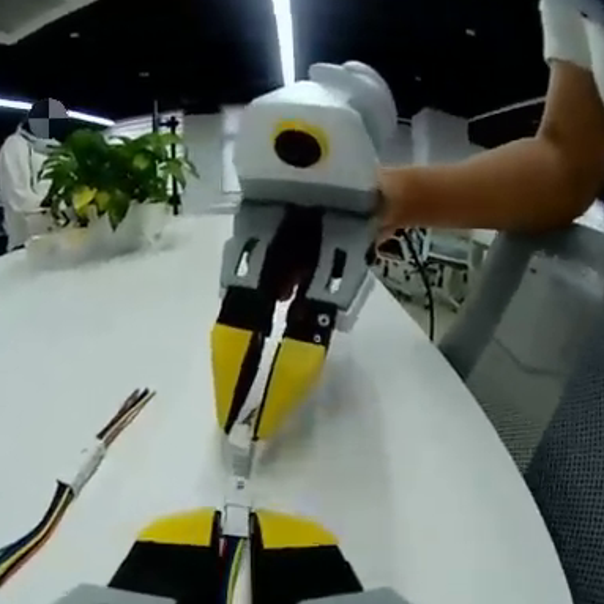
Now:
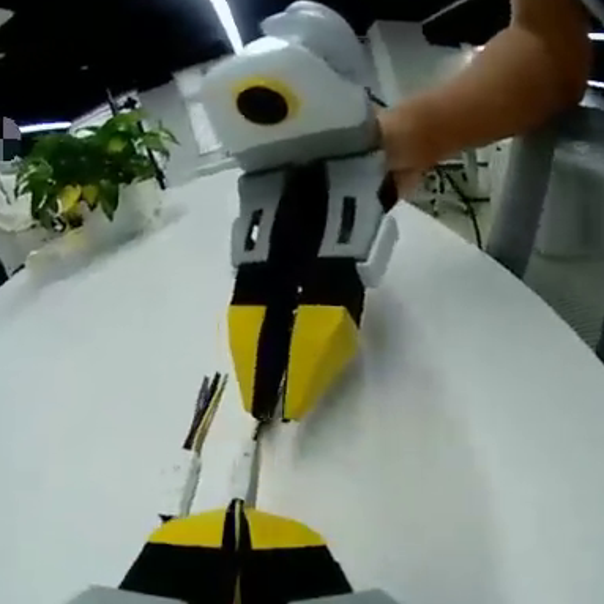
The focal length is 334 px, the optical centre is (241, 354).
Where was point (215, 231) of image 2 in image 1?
[201, 268]
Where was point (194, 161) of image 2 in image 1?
[214, 197]
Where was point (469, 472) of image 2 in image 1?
[333, 523]
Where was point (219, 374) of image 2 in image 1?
[149, 389]
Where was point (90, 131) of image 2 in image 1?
[121, 141]
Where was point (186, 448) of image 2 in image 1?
[98, 437]
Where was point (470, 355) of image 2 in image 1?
[376, 427]
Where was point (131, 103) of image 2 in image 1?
[173, 123]
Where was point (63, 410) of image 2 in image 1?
[15, 381]
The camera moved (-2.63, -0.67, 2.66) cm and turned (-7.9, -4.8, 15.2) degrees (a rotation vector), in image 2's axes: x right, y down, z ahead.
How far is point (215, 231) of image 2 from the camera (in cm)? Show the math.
In image 1: (201, 268)
Lens distortion: too large to triangulate
Estimated depth ≈ 50.3 cm
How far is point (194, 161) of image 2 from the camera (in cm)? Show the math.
In image 1: (214, 197)
Lens distortion: too large to triangulate
Estimated depth ≈ 448.5 cm
